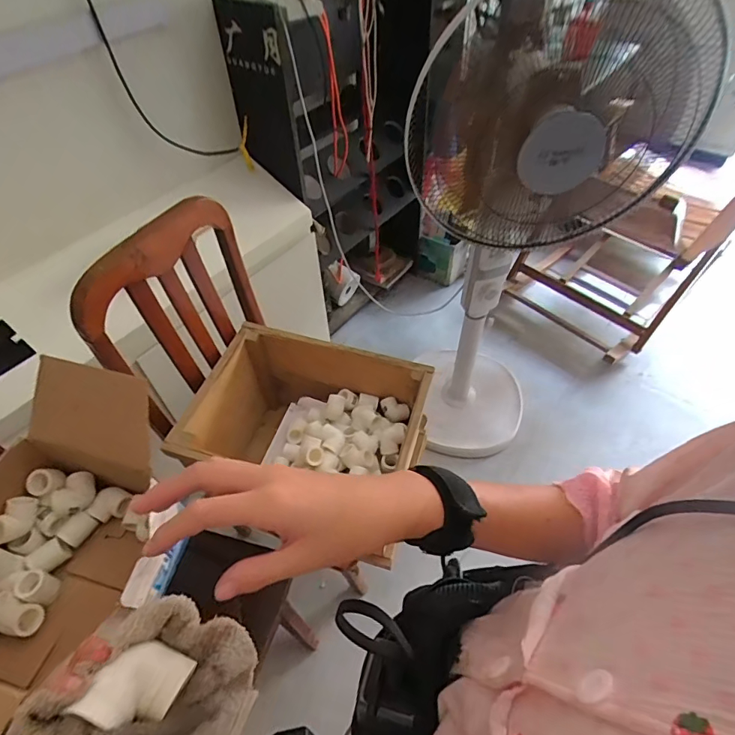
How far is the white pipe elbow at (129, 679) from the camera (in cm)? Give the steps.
Edges: (63, 714), (196, 663)
Actual span ≈ 7.8 cm
Span in pixels = √((196 − 63)² + (714 − 663)²) = 142 px
Focal length ≈ 460 px
Depth = focal length × actual span ÷ span in pixels = 460 × 7.8 ÷ 142 = 25.3 cm
